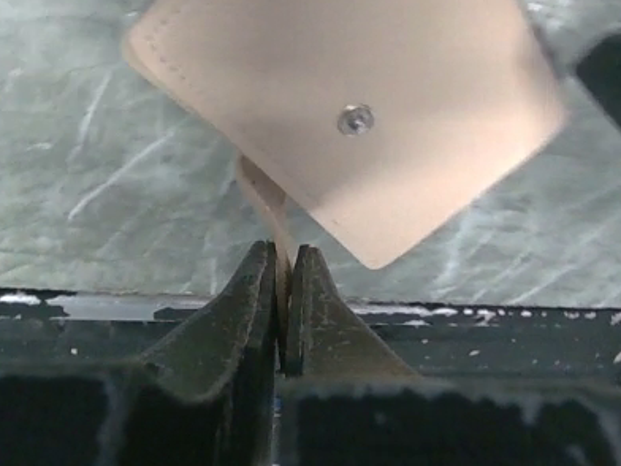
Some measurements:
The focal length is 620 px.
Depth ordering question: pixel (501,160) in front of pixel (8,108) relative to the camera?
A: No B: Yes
A
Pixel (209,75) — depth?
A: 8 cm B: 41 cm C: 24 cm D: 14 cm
D
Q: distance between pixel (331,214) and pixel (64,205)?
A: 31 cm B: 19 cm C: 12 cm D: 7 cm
D
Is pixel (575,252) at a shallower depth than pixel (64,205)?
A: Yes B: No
B
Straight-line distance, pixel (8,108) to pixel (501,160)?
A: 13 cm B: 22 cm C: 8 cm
A
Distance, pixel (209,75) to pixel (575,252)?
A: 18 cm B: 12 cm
A
